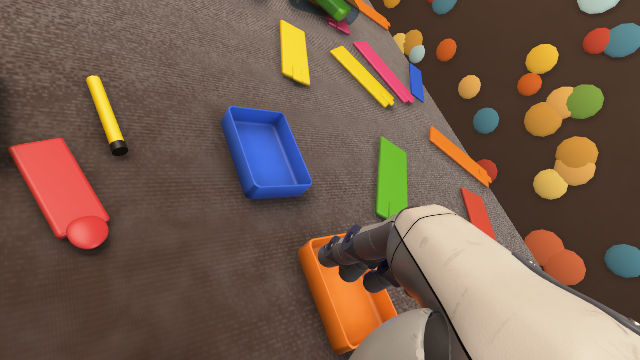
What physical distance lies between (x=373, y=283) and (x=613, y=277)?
1.161 m

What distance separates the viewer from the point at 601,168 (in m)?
1.037

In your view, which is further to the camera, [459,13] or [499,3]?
[459,13]

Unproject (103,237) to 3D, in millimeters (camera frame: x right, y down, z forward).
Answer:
(-211, 56, 348)

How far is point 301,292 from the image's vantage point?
0.454m

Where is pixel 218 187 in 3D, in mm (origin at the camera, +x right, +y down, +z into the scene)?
(-134, 10, 470)

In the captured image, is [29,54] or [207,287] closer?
[207,287]

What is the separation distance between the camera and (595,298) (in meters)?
1.054

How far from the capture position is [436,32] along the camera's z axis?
142.3 centimetres

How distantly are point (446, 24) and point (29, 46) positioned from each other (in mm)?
1354

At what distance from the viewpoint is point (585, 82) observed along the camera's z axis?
1.061 meters

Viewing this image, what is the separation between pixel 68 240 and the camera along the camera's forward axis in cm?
34.0

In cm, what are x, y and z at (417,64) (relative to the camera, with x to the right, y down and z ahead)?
(40.8, -48.3, 149.2)

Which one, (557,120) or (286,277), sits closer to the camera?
(286,277)

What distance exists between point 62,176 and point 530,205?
1.263 m

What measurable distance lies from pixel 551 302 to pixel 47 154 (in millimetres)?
439

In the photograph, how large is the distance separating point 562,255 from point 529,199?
0.195 m

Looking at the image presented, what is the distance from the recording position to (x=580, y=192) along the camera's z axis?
1076 mm

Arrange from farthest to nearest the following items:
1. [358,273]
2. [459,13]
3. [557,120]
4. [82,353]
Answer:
[459,13] → [557,120] → [82,353] → [358,273]

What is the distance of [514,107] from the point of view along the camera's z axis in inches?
47.67

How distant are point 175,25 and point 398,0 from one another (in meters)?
1.228

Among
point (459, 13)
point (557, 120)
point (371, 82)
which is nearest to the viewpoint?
point (371, 82)

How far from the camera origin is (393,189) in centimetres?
67.8
